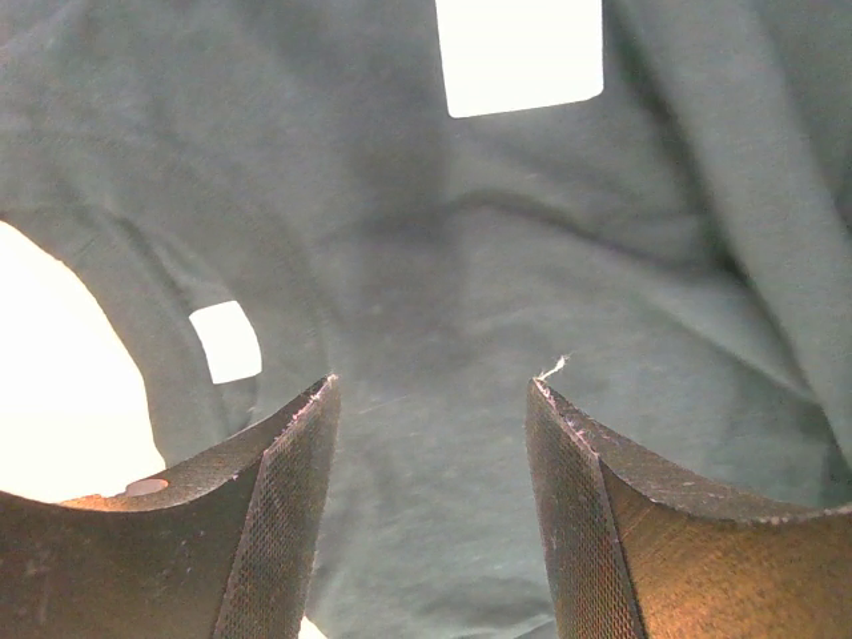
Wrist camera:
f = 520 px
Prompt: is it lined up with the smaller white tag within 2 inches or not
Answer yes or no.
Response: No.

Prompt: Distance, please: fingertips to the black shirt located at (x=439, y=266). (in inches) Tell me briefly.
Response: It's 2.5 inches.

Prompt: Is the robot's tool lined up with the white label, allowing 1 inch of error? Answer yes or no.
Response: No.

